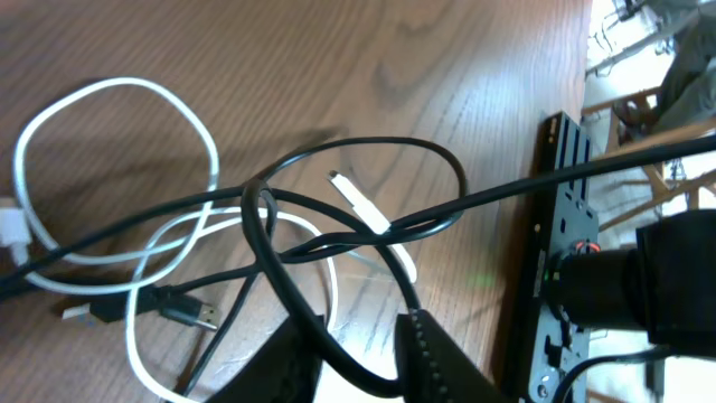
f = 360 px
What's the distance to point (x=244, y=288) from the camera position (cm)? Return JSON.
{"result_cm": 20.9}
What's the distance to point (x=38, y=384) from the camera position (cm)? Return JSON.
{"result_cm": 15.8}
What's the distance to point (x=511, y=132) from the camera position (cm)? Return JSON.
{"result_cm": 38.0}
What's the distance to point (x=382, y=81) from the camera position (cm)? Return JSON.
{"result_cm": 30.3}
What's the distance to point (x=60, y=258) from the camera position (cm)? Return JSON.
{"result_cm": 16.9}
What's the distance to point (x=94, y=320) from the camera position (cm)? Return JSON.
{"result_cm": 17.2}
